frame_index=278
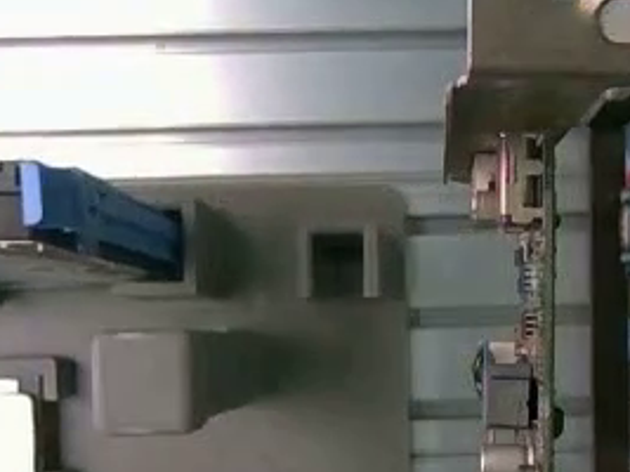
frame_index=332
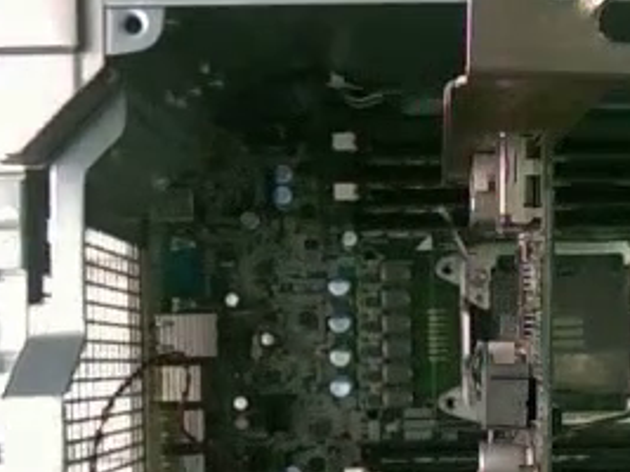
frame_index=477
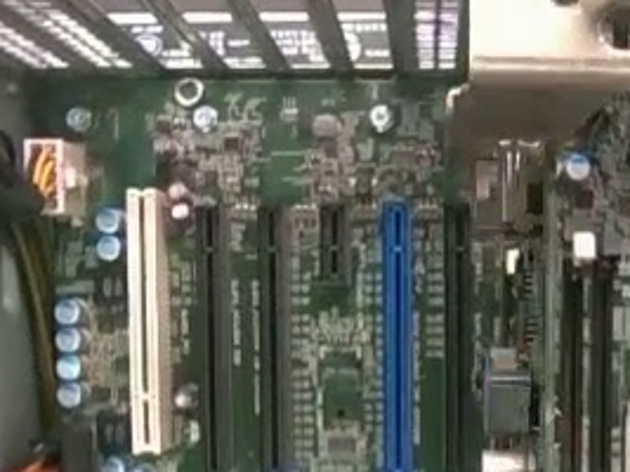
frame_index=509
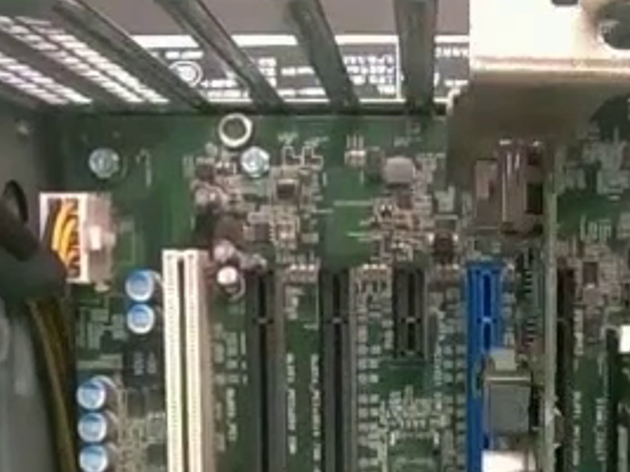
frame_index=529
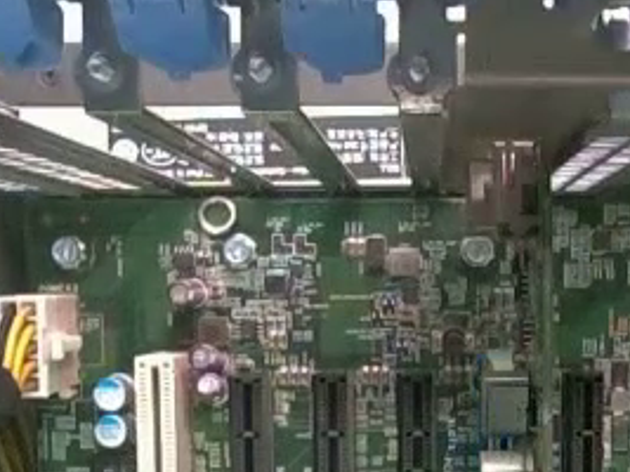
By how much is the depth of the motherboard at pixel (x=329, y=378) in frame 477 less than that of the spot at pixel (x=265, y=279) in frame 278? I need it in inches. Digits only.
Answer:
3.4
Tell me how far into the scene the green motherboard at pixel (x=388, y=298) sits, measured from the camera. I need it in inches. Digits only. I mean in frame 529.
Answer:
9.1
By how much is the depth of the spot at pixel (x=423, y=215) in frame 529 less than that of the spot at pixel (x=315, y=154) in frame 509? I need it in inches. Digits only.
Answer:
1.5
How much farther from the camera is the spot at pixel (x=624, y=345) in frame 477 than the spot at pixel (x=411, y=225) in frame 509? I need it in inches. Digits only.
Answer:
1.6
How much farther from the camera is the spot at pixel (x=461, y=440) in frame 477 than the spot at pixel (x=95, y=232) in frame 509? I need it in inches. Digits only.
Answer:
2.0
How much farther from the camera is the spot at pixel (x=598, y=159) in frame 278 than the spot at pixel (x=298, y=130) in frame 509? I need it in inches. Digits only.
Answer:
4.3
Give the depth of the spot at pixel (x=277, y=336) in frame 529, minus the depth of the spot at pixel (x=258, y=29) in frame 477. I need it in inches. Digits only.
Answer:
-1.7
